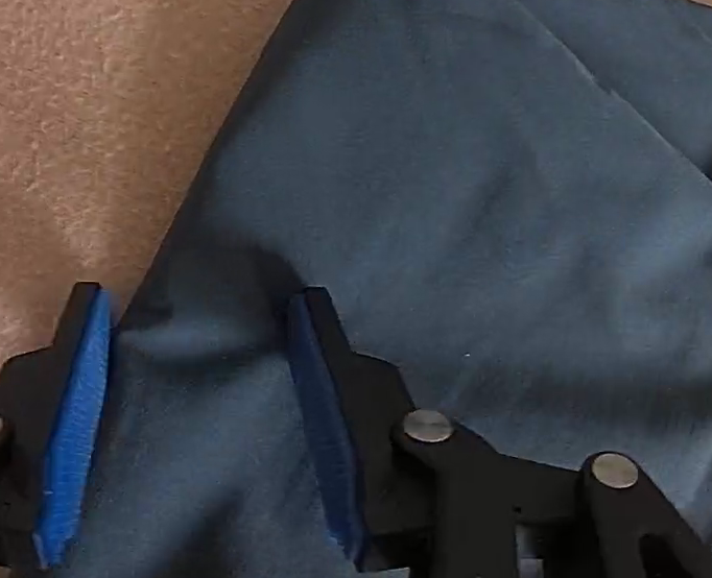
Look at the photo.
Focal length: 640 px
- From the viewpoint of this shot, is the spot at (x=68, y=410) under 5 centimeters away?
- No.
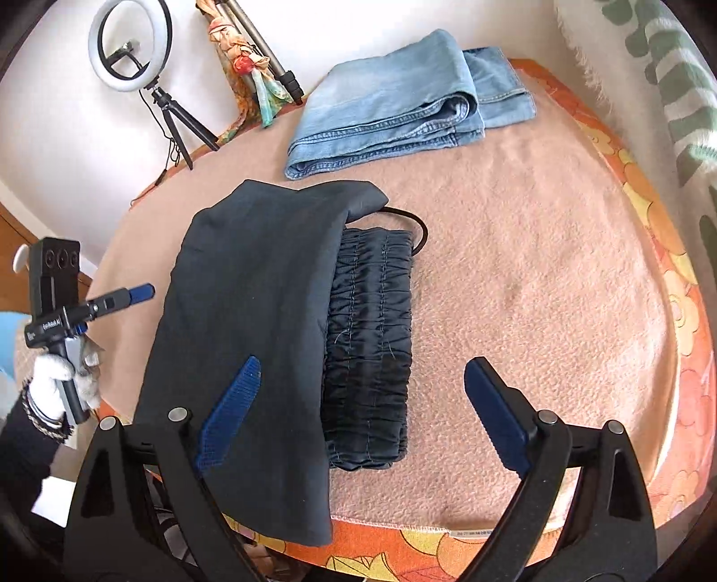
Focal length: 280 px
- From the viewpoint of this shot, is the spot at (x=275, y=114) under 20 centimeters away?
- No.
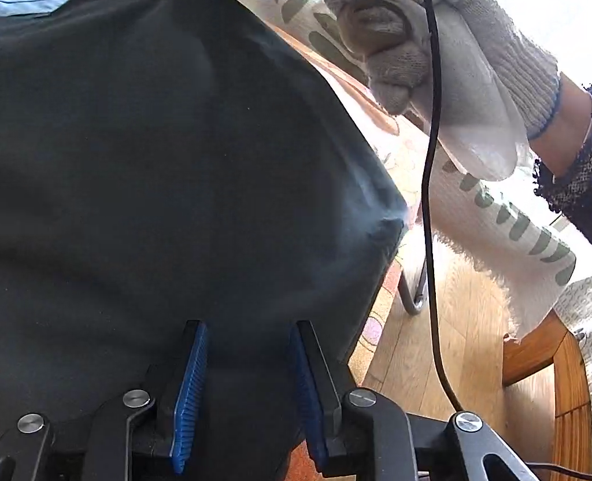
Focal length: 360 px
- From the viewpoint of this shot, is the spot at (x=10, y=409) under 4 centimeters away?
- No.
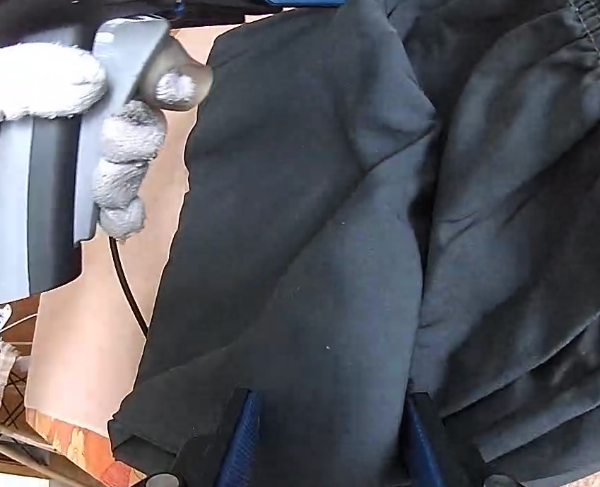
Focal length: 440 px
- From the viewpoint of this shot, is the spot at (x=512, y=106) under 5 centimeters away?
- No.
